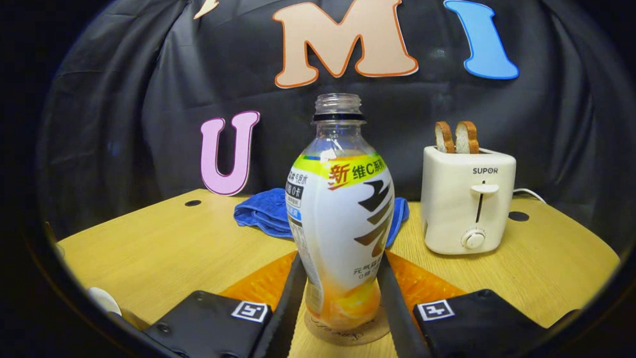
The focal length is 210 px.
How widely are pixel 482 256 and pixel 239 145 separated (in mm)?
668

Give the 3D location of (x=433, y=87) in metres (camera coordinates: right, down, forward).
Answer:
(0.261, -0.238, 0.377)

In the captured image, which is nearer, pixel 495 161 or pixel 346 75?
pixel 495 161

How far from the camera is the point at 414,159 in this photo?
0.452m

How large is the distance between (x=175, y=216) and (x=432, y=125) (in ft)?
2.444

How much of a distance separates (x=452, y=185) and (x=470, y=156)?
5.0 cm

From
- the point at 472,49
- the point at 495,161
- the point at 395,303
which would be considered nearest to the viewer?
the point at 395,303

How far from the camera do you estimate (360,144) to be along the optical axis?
100 mm

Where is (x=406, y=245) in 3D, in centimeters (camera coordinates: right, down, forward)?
(14.3, 12.9, 30.5)

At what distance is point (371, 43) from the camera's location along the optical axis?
1.295ft

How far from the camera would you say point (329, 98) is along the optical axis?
10.1cm

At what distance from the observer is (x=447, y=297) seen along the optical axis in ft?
0.236

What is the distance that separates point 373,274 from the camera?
0.373 ft

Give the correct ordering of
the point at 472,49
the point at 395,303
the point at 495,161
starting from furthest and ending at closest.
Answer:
the point at 472,49
the point at 495,161
the point at 395,303

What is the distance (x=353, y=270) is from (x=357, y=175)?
0.060 meters

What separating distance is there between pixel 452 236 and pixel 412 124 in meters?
0.311

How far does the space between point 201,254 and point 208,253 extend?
0.052ft

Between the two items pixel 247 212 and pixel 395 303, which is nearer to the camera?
pixel 395 303

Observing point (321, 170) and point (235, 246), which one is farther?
point (235, 246)

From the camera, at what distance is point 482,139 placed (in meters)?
0.357

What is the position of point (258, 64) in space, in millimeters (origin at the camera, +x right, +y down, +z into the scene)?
(-192, -378, 510)

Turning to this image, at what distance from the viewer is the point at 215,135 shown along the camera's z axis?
62.5cm

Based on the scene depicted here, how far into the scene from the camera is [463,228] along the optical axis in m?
0.219
